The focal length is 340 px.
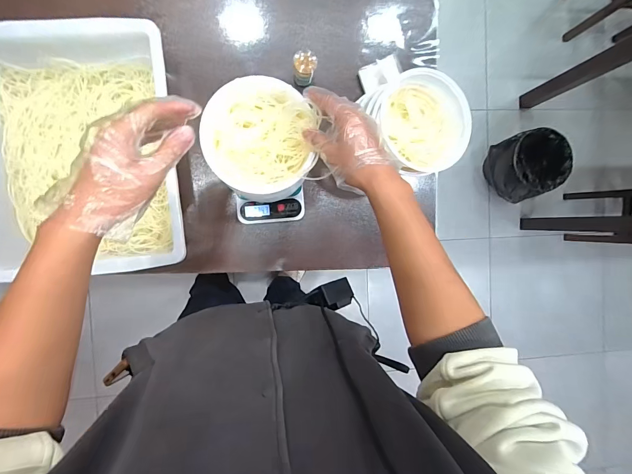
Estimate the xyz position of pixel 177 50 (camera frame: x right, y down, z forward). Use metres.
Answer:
(-0.295, -0.398, 0.721)

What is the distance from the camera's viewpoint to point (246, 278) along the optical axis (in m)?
1.50

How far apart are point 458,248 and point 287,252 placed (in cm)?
115.6

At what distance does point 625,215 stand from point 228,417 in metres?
1.61

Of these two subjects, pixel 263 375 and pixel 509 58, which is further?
pixel 509 58

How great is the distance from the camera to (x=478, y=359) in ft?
1.04

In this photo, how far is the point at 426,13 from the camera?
2.537 feet

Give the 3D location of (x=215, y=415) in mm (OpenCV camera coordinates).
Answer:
(-97, 171, 324)

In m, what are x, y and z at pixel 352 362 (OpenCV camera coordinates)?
(0.045, 0.156, 0.419)

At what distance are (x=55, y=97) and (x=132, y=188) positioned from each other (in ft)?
1.65

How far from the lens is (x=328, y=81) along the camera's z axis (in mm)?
763

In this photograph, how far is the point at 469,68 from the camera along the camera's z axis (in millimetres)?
1553

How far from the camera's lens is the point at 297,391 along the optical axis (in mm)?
368

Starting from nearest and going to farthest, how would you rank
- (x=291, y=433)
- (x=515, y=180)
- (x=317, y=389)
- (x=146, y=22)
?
1. (x=291, y=433)
2. (x=317, y=389)
3. (x=146, y=22)
4. (x=515, y=180)

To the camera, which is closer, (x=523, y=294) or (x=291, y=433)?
(x=291, y=433)

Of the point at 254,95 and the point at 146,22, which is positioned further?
the point at 146,22

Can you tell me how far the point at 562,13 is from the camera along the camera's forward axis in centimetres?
155.4

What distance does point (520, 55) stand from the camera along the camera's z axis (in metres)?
1.59

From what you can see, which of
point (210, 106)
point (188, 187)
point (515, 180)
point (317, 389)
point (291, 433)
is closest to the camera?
point (291, 433)

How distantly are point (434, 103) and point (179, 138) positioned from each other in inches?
17.40

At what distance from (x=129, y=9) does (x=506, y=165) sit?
131.5cm

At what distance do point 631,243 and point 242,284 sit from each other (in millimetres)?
1549

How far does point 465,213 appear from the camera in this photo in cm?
161.7
